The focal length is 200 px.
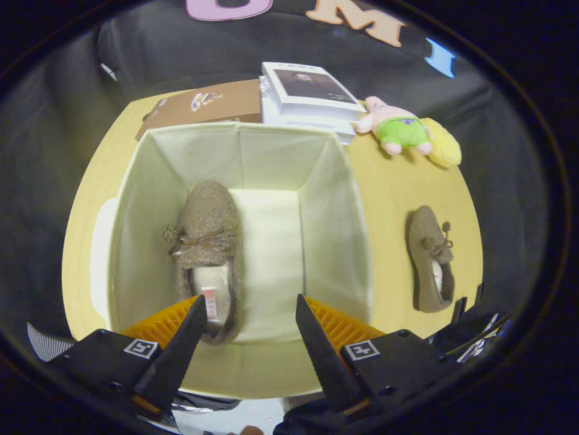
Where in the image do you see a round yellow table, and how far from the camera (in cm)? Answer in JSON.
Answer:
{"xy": [400, 181], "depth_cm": 40.6}

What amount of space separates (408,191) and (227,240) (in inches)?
16.14

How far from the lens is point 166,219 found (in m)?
0.209

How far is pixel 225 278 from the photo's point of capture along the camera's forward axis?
0.206 meters

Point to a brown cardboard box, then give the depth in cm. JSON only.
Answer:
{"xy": [207, 106], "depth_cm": 31.5}

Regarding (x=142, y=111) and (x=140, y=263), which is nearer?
(x=140, y=263)

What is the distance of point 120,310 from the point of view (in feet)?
0.318

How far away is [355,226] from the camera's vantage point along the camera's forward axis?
0.514ft

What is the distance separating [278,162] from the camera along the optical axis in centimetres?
23.5

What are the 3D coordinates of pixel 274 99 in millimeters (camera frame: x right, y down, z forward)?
(-19, -266, 323)

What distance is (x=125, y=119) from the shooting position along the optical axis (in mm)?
360

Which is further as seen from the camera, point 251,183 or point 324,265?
point 251,183

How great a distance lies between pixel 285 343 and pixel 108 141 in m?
0.677

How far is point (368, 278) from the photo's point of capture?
13.5 centimetres

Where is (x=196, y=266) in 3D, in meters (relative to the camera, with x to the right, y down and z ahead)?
(-0.100, 0.061, 0.191)

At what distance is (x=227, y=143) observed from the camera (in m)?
0.193

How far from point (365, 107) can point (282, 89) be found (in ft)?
1.145

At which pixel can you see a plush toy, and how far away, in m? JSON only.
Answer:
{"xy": [406, 133], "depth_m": 0.360}

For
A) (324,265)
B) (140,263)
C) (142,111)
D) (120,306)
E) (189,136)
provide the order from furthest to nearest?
(142,111), (324,265), (189,136), (140,263), (120,306)

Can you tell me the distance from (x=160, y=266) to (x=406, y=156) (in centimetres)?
59.1
